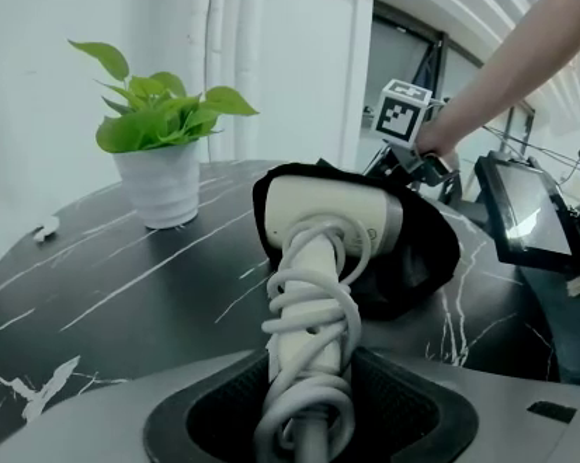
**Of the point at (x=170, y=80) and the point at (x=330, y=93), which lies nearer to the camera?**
The point at (x=170, y=80).

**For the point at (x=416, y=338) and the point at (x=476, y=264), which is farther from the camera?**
The point at (x=476, y=264).

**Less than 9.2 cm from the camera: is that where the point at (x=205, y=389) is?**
Yes.

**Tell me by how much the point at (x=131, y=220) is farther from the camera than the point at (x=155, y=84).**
11.2 cm.

